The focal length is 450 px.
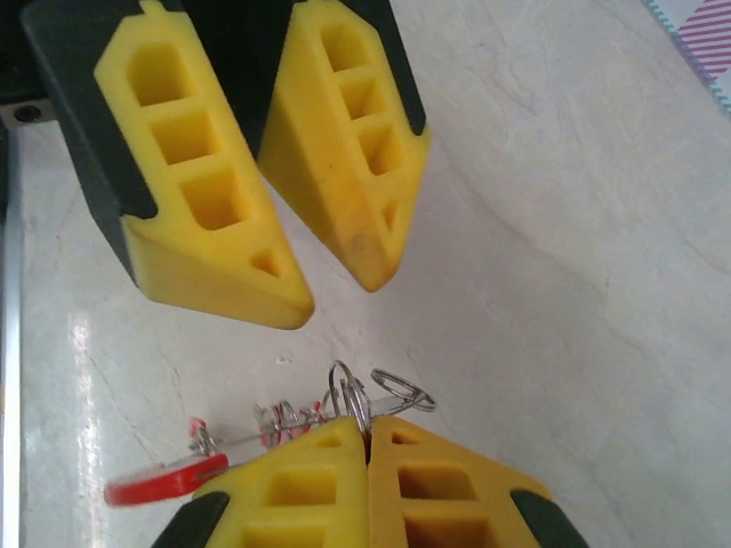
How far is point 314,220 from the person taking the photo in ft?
0.404

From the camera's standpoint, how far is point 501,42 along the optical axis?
1.631ft

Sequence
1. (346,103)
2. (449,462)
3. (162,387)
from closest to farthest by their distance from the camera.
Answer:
(449,462) → (346,103) → (162,387)

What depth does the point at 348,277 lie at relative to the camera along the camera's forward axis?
351 millimetres

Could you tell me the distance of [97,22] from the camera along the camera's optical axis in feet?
0.247

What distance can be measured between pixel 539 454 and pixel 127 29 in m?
0.339

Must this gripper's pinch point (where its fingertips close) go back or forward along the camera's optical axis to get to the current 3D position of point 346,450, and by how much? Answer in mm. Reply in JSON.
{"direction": "back", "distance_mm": 17}

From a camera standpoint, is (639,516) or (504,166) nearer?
(639,516)

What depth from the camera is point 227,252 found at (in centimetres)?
8.2

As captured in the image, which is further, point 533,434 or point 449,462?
point 533,434

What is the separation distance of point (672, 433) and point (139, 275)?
39.6cm

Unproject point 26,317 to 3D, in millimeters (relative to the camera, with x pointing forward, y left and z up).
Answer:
(301, 226, -29)

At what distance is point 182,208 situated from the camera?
0.260 ft

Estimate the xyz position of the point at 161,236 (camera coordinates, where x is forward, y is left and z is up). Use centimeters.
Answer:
(7.7, 3.4, 0.7)

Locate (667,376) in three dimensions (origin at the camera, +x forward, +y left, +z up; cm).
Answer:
(35.8, -24.8, -8.1)

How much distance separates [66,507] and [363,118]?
29.2cm

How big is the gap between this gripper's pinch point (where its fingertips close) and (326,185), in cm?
6.1

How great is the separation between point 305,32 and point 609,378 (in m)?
0.354

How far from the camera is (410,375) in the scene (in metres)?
0.327

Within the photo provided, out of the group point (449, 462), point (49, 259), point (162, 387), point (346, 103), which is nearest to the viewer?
point (449, 462)

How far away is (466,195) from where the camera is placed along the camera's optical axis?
0.402 meters

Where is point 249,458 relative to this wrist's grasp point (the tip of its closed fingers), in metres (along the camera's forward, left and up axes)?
(0.194, 0.073, -0.082)

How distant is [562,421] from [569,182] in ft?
0.743

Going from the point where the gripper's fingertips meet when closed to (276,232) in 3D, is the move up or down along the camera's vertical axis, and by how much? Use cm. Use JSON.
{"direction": "up", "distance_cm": 4.3}

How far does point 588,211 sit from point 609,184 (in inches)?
1.78

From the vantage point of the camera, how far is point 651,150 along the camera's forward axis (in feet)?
1.521

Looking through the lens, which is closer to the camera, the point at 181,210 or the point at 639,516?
the point at 181,210
